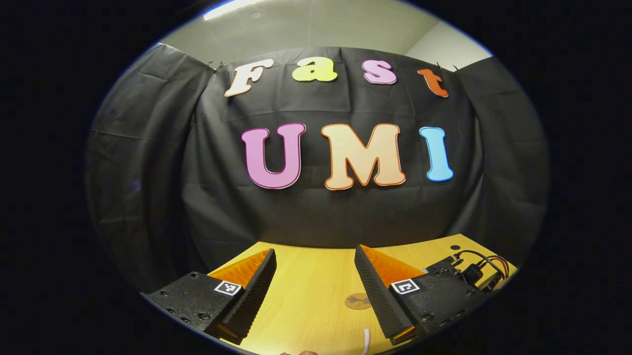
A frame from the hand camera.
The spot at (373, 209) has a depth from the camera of 54 centimetres.
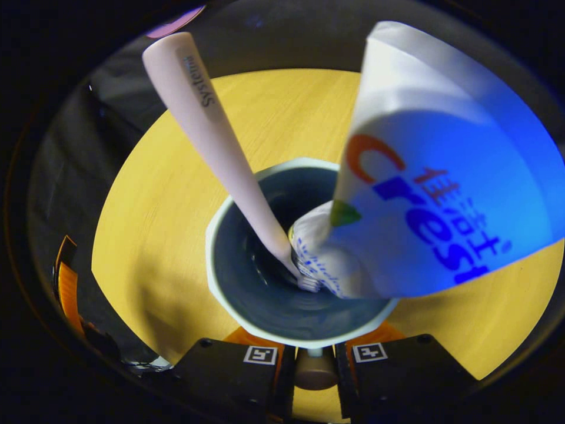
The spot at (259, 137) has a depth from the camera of 24 centimetres.
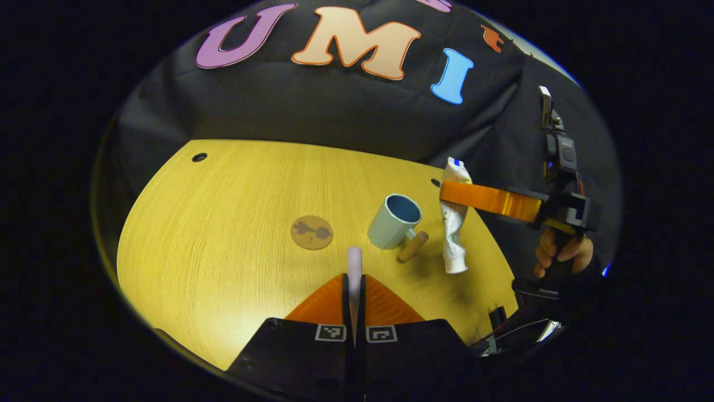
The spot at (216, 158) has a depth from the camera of 33 centimetres.
